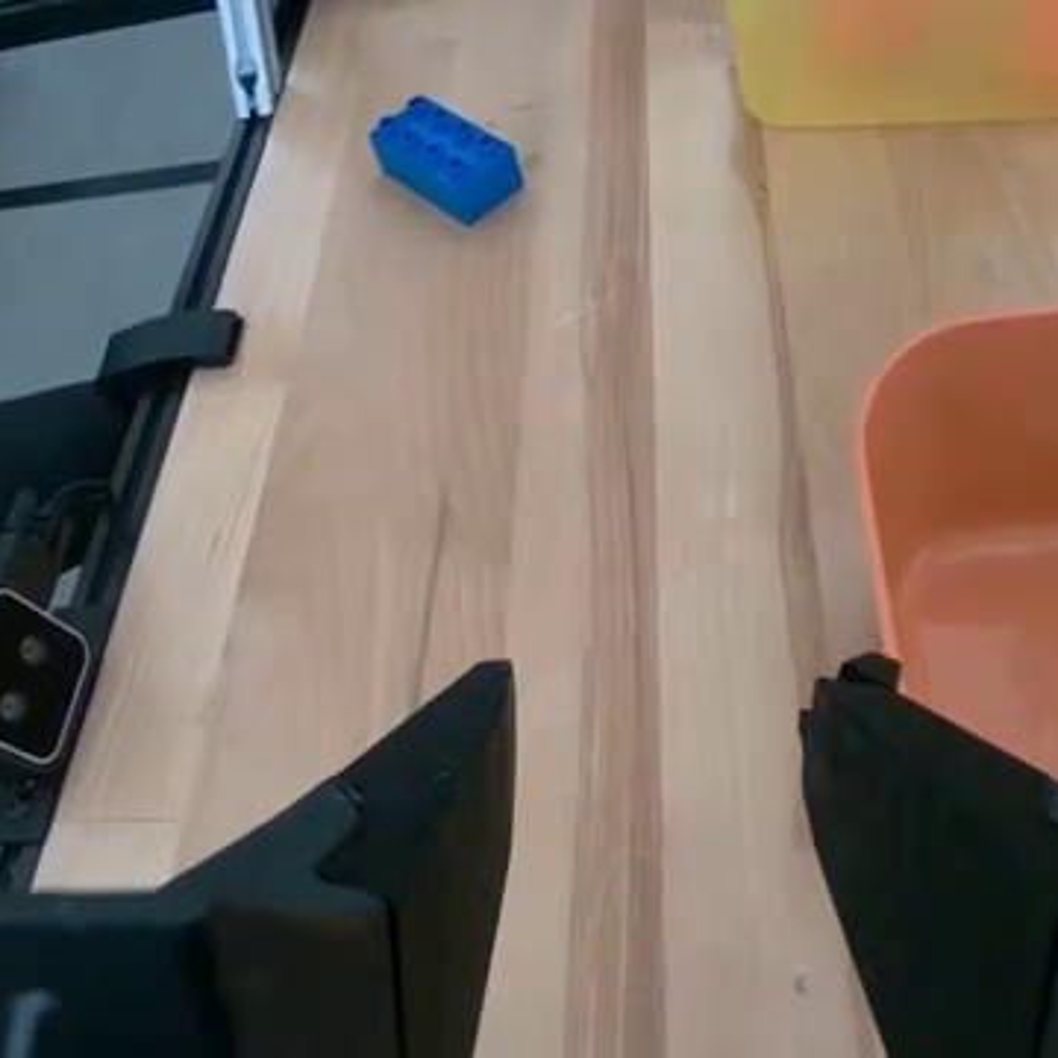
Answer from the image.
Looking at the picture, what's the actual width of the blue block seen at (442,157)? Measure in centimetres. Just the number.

3.7

